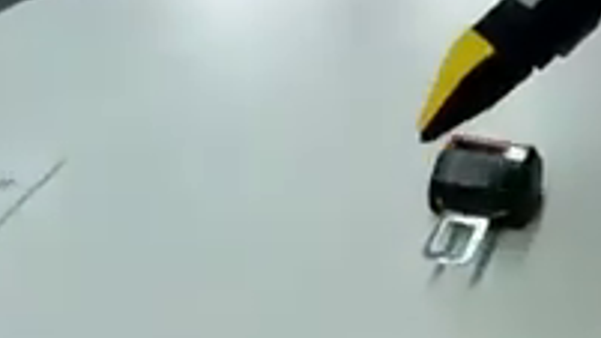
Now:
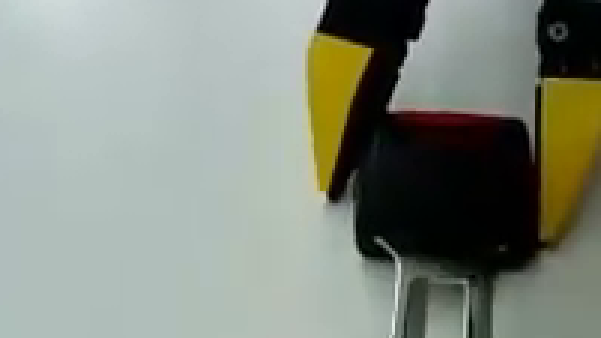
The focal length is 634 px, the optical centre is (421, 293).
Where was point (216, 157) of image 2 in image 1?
[299, 255]
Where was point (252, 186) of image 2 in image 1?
[317, 283]
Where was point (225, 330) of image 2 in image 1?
out of view
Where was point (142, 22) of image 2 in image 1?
[271, 126]
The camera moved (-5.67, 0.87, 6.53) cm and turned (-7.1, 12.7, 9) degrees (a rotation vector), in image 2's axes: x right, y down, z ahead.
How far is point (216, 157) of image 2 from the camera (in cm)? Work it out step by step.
Same point in image 1: (299, 255)
Lens distortion: too large to triangulate
Depth by eye ≈ 21.5 cm
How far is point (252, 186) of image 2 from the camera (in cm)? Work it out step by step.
Same point in image 1: (317, 283)
Lens distortion: too large to triangulate
Depth by eye ≈ 20.4 cm
